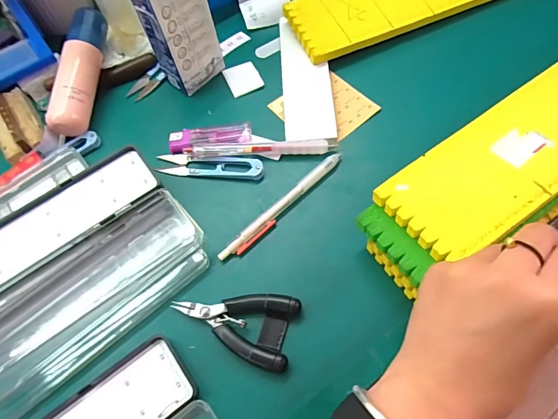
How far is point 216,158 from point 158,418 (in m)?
0.216

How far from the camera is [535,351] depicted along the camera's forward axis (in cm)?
19.6

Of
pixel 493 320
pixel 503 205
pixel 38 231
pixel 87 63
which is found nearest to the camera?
pixel 493 320

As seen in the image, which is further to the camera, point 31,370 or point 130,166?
point 130,166

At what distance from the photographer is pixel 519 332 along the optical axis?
0.638 ft

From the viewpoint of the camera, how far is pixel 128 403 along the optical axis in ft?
0.918

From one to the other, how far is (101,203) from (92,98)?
13.8cm

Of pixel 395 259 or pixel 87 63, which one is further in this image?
pixel 87 63

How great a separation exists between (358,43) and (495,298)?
0.991 ft

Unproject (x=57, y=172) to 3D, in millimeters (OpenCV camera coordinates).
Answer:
(-213, -36, 381)

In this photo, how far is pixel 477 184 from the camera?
28.6cm

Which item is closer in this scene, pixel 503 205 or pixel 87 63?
pixel 503 205

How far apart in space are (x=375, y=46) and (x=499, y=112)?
16.1cm

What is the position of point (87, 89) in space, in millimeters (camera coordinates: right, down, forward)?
(-194, -121, 399)

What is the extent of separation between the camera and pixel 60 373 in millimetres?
293

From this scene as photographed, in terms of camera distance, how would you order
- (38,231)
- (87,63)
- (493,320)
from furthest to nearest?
1. (87,63)
2. (38,231)
3. (493,320)

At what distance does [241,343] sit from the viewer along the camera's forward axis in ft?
0.948

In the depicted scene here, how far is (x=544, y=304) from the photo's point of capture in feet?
0.620

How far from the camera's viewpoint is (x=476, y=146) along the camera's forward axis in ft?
0.990

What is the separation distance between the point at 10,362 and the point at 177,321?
12.8 cm

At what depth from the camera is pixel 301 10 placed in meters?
0.420

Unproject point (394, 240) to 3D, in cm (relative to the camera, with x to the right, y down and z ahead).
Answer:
(8.3, 2.3, 28.6)

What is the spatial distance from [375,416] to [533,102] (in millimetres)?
269
